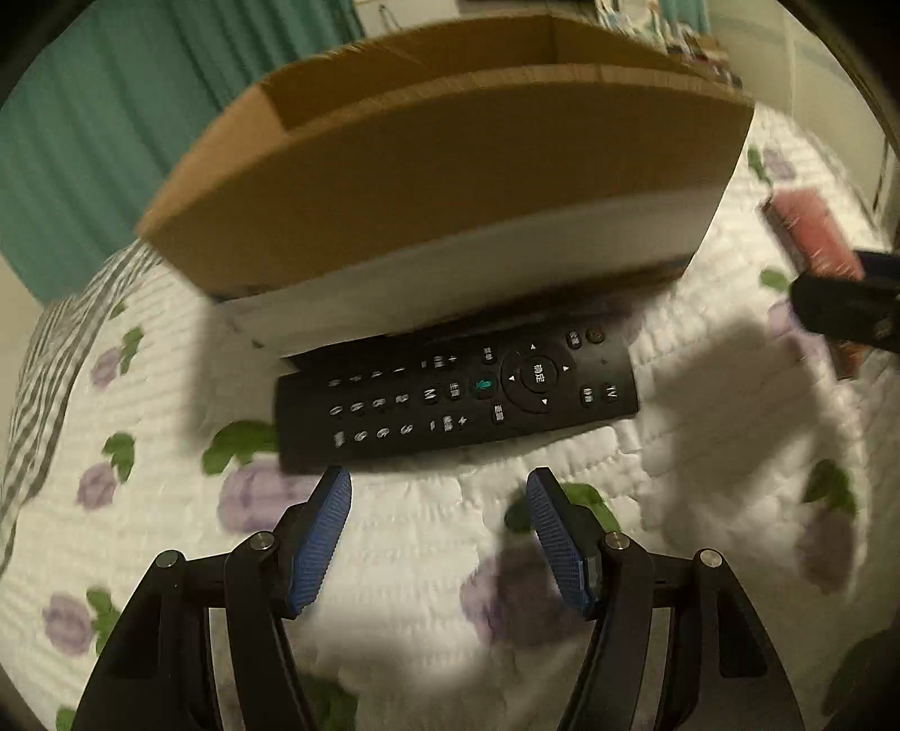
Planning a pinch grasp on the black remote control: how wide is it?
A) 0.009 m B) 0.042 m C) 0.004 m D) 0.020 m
B
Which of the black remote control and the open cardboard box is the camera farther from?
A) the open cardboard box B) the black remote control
B
